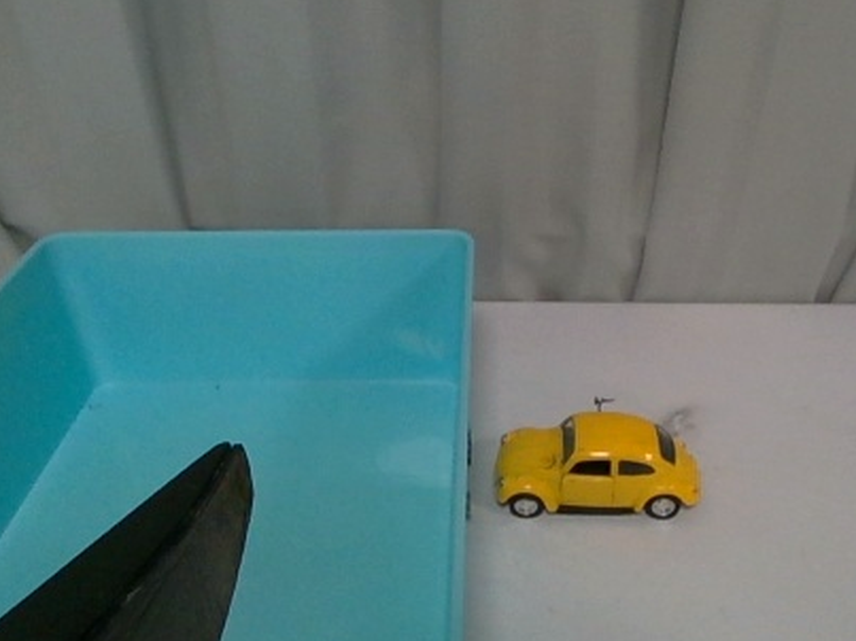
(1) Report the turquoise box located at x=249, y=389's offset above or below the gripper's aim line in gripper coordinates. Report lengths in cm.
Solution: 25.2 centimeters down
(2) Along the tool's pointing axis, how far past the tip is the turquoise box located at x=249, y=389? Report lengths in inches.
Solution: about 13.2 inches
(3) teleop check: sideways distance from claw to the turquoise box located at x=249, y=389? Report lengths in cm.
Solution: 16.1 centimeters left
